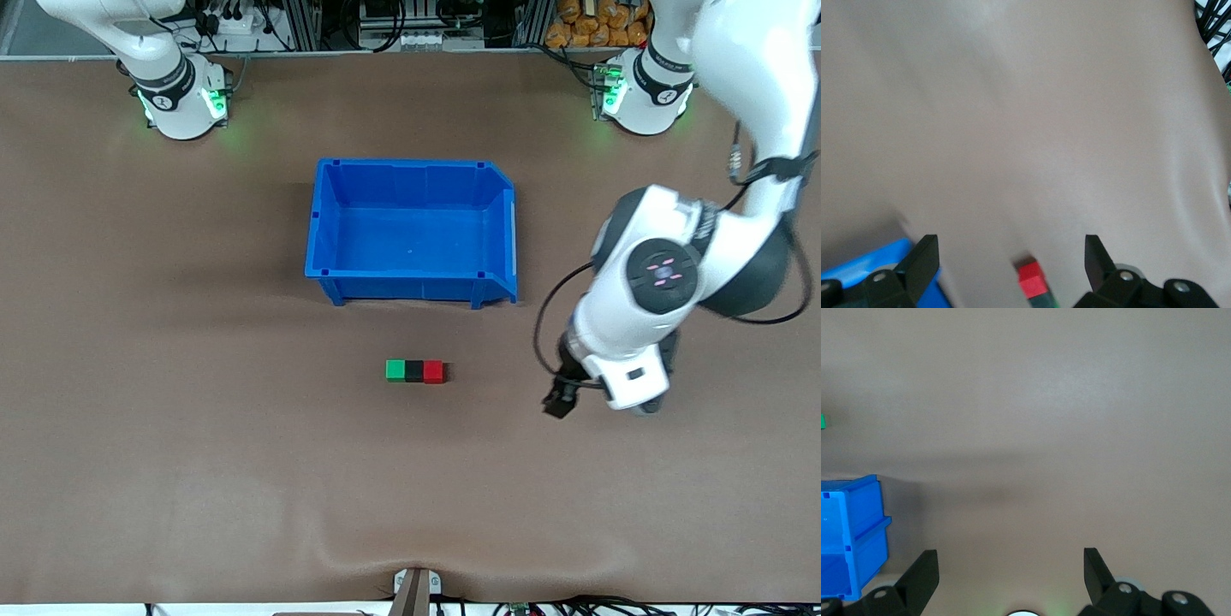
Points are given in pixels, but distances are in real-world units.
> What's the straight distance from the spot at (847, 386) over to the spot at (1061, 542)? Round it. Use a full sentence.
Measured point to point, the spot at (847, 386) and the spot at (1061, 542) are 66 centimeters apart.
> I'm wondering how far the green cube at (822, 422) is from the spot at (1094, 361). Round it. Use a full sentence.
The segment joining the spot at (1094, 361) and the green cube at (822, 422) has a length of 68 centimeters.
> What depth does the camera see the green cube at (822, 422) at? Round it. Use a full sentence.
From where the picture was taken, the green cube at (822, 422) is about 61 centimeters away.
> Distance of the spot at (897, 411) relative to the spot at (1071, 593)? Round it. Use a full sentence.
Measured in 3D, the distance from the spot at (1071, 593) to the spot at (897, 411) is 67 centimeters.
> Taking depth into account, what's the distance between the spot at (1145, 469) and the spot at (822, 442)? Round it. Use a full sentence.
The Euclidean distance from the spot at (1145, 469) to the spot at (822, 442) measures 82 centimeters.
> What distance is the spot at (897, 411) from the camera at? Round it. Use a full sentence.
From where the picture was taken, the spot at (897, 411) is about 61 centimeters away.
> Could you estimate how far the spot at (1145, 469) is from the camera? Round it. Use a full sentence.
The spot at (1145, 469) lies at roughly 62 centimeters from the camera.
